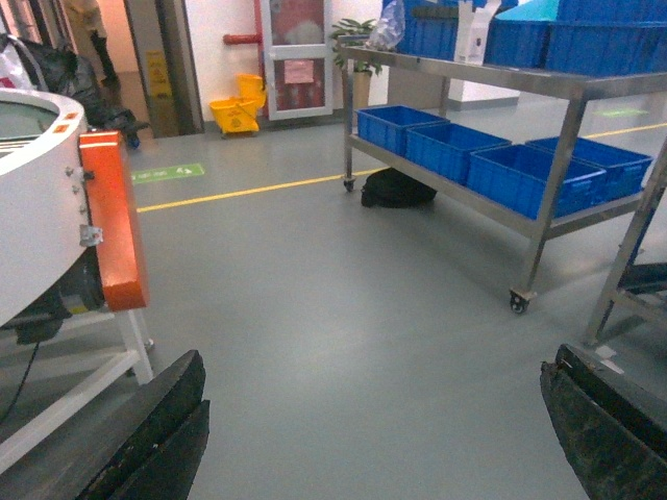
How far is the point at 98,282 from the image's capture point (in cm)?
100.5

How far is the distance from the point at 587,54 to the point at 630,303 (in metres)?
0.899

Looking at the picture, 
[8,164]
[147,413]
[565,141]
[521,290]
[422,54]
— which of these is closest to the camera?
[147,413]

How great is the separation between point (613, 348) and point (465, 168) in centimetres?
92.4

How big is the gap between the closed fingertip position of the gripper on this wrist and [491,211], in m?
1.748

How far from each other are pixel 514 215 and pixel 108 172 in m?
1.378

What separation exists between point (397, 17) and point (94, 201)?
1811 millimetres

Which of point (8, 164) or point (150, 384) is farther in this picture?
point (8, 164)

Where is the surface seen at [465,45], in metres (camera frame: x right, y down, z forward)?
(0.508, -0.906, 1.746)

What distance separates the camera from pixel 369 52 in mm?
2225

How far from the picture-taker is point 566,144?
135.0cm

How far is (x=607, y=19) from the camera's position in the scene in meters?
1.434

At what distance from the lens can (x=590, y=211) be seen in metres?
1.649

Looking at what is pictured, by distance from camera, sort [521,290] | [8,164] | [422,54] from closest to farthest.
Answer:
1. [8,164]
2. [521,290]
3. [422,54]

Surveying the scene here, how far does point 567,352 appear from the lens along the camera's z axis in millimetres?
95

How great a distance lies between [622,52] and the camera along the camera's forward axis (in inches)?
55.35

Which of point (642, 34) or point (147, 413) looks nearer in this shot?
point (147, 413)

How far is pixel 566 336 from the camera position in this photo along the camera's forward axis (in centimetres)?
160.3

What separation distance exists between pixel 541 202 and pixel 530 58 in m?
0.635

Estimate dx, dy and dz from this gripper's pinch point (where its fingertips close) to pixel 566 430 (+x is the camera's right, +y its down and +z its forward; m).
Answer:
(0.047, 0.020, 0.005)

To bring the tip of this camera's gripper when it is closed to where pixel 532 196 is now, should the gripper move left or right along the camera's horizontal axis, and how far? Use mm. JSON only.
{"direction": "right", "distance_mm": 698}

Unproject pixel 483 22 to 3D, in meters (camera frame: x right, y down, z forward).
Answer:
(0.568, -0.978, 1.702)

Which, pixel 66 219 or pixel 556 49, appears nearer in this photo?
pixel 66 219

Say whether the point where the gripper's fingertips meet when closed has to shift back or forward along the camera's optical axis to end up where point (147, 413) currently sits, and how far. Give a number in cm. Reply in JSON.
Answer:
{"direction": "back", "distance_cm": 2.3}

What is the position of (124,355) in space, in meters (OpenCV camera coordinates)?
(-0.666, 0.287, 1.278)

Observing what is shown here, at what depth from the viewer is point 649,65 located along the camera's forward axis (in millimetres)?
1444
